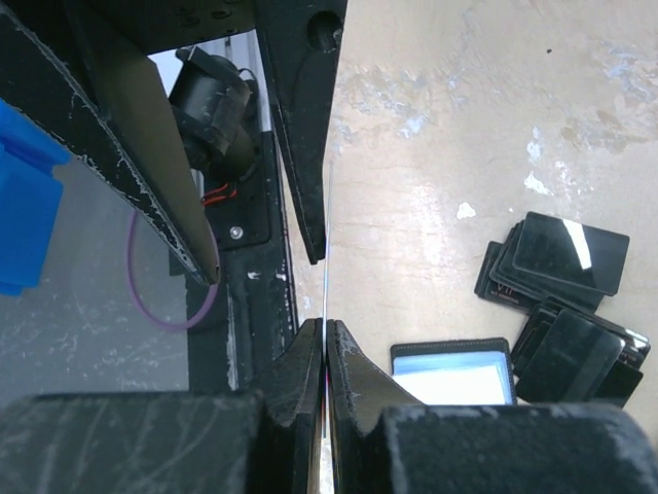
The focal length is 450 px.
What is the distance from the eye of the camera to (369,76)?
19.69 inches

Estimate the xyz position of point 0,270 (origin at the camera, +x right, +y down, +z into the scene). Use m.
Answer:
(-0.340, 0.024, 0.460)

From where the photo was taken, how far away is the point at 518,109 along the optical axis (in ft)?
1.481

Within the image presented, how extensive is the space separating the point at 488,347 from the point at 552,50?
1.029 feet

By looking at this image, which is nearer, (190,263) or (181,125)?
(190,263)

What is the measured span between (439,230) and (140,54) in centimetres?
35.1

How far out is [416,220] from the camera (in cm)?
44.3

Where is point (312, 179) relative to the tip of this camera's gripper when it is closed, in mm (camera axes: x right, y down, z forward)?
(-4, -47, -22)

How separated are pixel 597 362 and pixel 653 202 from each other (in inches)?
6.26

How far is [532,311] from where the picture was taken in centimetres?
38.5

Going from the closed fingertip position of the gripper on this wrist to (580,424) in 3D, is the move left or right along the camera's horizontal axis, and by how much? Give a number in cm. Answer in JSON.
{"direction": "right", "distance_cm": 1.9}

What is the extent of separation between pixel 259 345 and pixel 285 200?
0.154 meters

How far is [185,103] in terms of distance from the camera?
0.361 metres

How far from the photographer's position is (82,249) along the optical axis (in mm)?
511

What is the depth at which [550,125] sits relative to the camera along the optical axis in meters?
0.440

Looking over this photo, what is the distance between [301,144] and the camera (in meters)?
0.116

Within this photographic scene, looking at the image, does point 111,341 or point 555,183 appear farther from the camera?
point 111,341

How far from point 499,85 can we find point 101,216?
464 millimetres

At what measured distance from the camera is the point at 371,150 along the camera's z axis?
0.475 metres

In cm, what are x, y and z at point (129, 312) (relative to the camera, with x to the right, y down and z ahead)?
(-21.4, 7.0, 47.6)

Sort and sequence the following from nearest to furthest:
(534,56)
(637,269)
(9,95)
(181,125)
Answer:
(9,95), (181,125), (637,269), (534,56)

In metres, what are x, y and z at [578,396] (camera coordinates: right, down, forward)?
(0.207, 0.124, 0.364)

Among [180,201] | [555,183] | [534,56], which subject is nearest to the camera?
[180,201]

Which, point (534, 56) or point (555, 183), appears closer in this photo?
point (555, 183)

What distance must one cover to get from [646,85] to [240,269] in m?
0.441

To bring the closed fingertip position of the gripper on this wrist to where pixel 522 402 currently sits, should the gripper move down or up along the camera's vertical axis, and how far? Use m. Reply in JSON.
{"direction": "down", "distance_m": 0.105}

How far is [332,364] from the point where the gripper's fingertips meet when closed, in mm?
48
